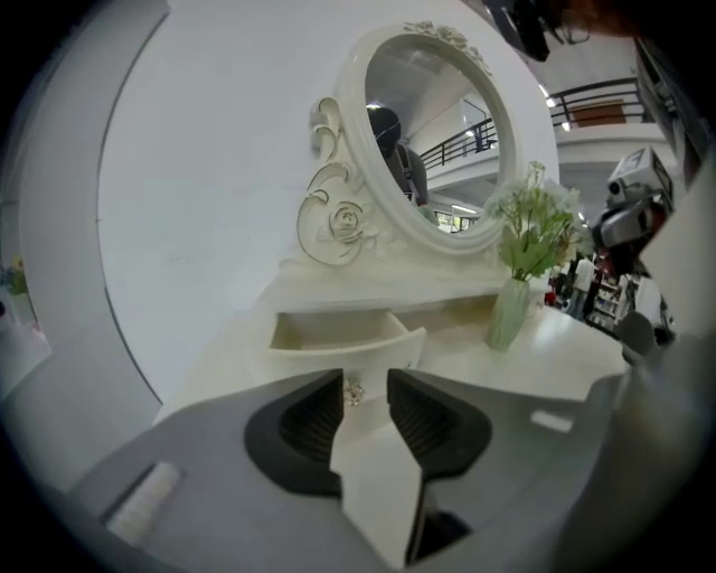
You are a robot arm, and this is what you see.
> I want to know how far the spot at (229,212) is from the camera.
0.243 metres or so.
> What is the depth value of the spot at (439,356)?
It's about 0.236 metres away.
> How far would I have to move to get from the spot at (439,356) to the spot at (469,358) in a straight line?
roughly 0.050 metres
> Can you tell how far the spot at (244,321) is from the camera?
About 0.287 metres from the camera.
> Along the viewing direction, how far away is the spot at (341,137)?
That's 0.233 metres.
